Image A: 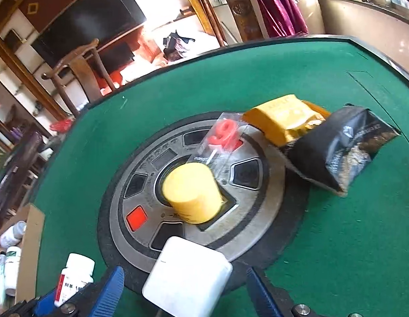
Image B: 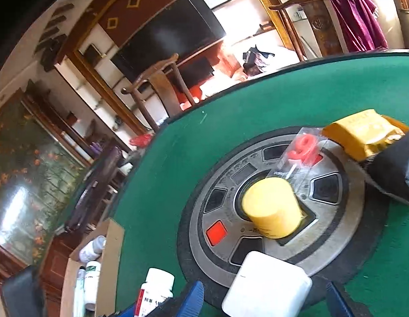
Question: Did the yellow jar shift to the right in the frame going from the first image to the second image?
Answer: yes

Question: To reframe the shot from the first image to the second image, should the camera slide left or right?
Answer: left

